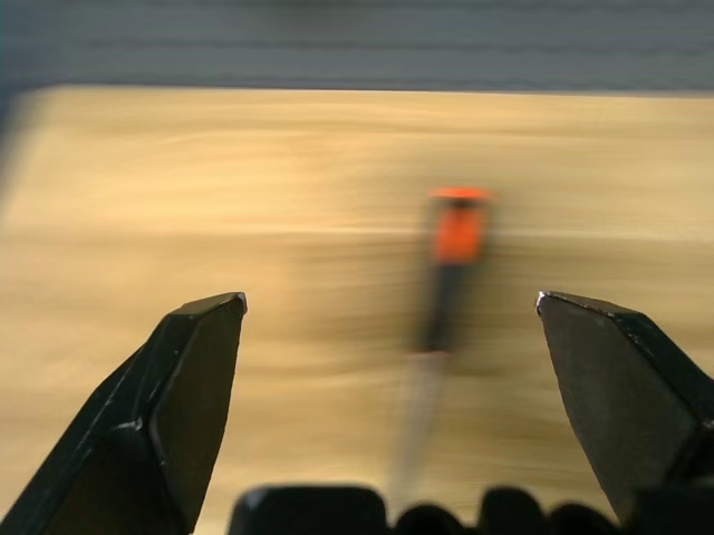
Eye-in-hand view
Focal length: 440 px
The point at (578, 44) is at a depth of 22.1 cm.
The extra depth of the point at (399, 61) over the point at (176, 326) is 15.5 cm.
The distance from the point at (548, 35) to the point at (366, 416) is 20.4 cm.
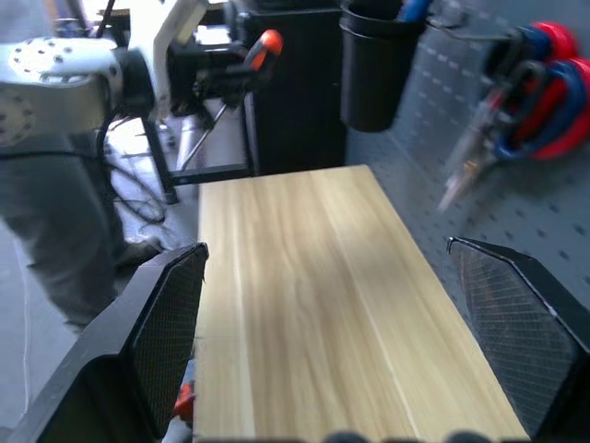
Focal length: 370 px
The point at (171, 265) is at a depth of 8.3 cm.
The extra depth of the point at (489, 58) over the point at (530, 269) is 17.0 cm.
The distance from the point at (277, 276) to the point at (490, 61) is 30.4 cm.
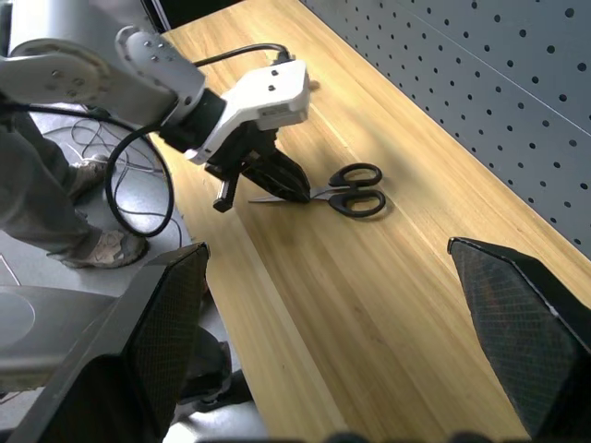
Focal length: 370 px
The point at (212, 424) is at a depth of 88.0 cm.
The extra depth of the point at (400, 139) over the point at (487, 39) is 10.4 cm.
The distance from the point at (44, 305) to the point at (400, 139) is 38.5 cm.
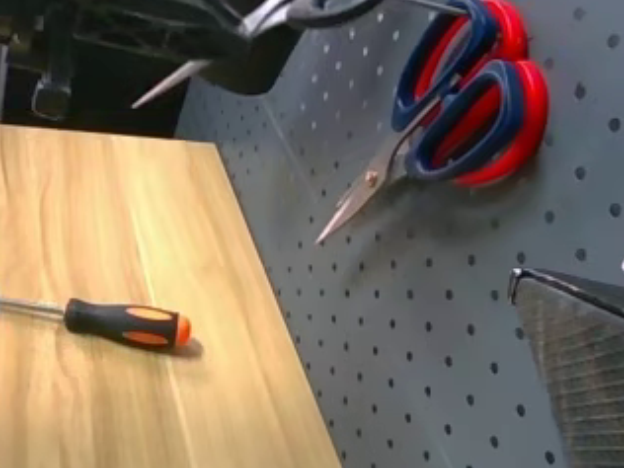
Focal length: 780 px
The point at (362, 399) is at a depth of 47.3 cm.
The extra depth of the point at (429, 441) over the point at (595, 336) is 31.9 cm.
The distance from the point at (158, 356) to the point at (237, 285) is 10.2 cm.
